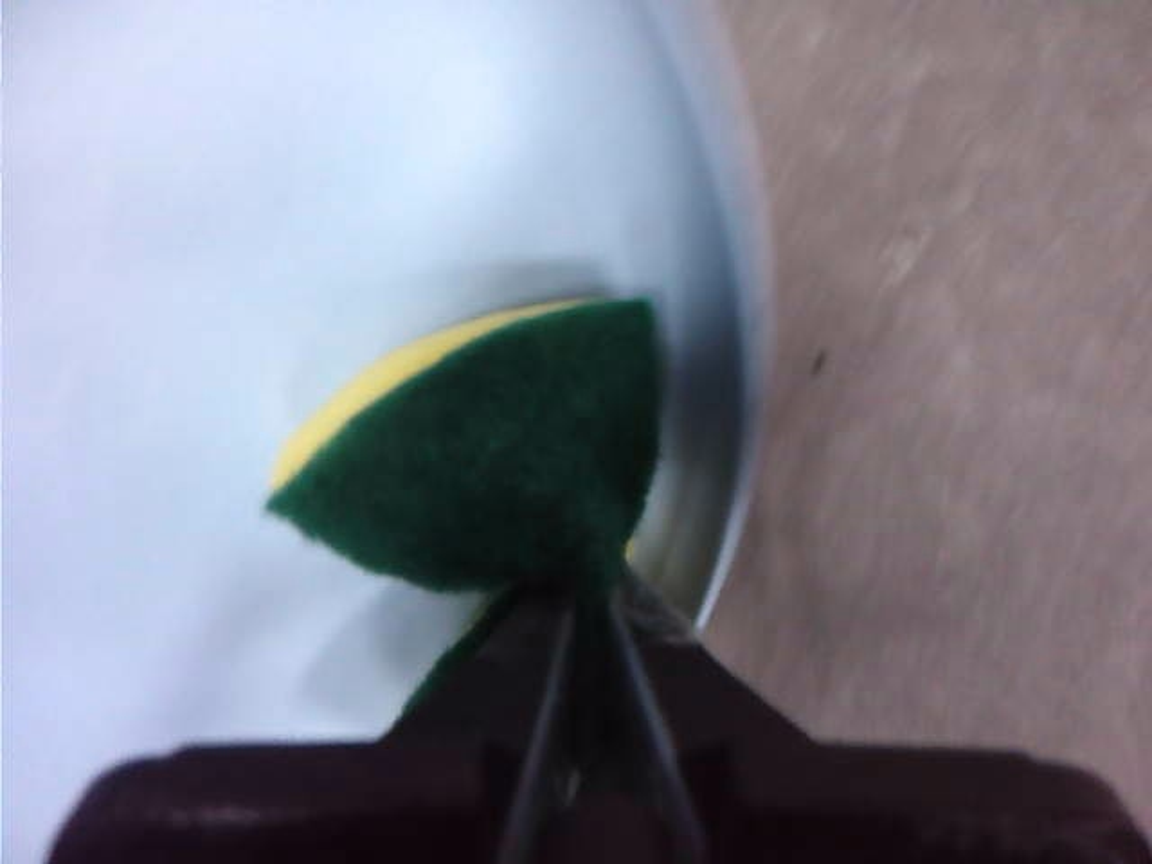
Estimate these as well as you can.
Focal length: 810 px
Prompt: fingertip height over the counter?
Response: 8.5cm

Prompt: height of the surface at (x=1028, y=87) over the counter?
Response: 0.0cm

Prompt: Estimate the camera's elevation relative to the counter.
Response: 21.6cm

